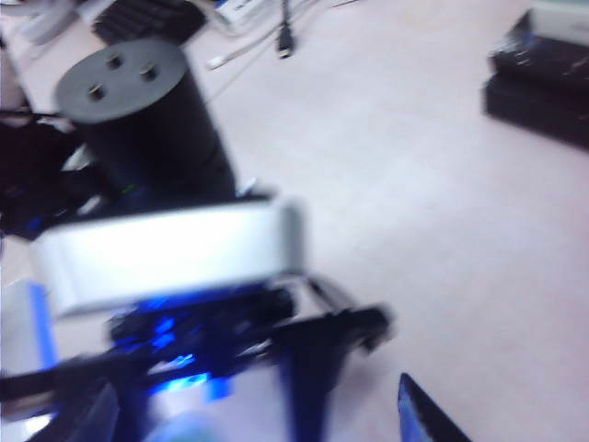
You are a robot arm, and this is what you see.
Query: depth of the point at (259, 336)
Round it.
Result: 18 centimeters
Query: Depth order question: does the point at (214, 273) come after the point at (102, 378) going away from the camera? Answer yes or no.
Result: no
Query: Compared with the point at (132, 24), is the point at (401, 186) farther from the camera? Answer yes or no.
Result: no
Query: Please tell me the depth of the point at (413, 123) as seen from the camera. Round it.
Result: 35 centimeters
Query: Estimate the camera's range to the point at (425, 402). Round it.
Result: 9 centimeters
